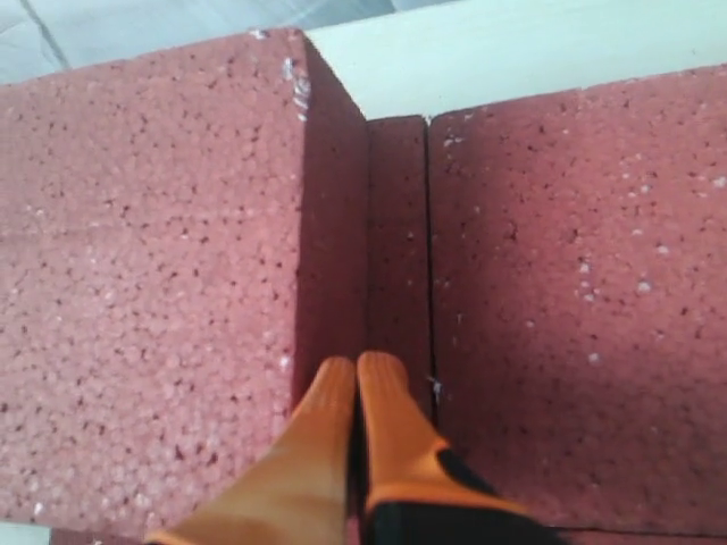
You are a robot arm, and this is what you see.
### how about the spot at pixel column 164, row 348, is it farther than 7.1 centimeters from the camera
Yes

